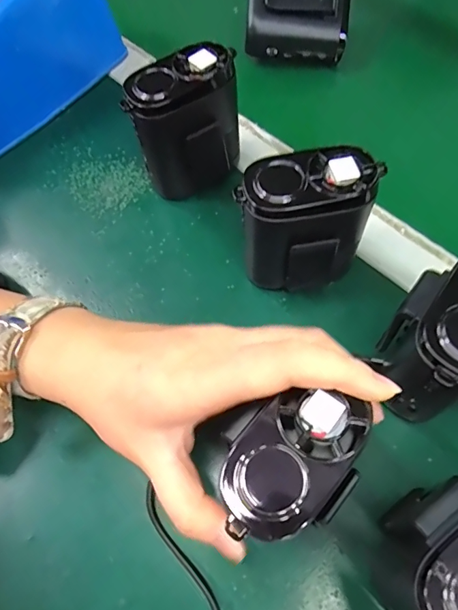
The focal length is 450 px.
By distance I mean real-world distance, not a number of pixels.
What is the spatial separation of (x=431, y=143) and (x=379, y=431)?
3.848 feet

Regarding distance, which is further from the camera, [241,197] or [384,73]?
[384,73]

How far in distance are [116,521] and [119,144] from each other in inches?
10.57

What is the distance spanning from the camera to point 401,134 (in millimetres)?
1191

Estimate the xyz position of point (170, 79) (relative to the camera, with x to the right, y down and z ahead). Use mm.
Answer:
(-34, -129, 256)

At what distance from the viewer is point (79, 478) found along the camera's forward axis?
0.24 meters

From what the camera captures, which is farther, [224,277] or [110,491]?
[224,277]

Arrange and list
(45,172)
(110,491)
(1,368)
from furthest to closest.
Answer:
(45,172) → (110,491) → (1,368)

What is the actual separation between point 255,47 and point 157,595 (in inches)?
15.76

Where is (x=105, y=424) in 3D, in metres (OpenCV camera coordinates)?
(-0.054, 0.052, 0.196)

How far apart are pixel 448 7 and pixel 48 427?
1.22m

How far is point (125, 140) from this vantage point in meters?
0.35

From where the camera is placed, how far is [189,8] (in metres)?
1.15

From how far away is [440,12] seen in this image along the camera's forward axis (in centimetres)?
102.1

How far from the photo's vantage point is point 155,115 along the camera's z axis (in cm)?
25.6

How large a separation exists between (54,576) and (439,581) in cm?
18.2

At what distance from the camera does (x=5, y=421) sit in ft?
0.69

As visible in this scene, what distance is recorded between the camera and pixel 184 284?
11.38 inches

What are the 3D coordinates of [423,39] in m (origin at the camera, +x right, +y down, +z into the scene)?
(0.462, -0.633, 1.062)

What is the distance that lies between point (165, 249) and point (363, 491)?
190mm

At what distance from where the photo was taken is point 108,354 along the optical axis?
0.20 m

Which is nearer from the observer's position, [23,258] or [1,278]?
[1,278]

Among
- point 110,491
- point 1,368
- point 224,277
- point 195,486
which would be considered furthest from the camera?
point 224,277
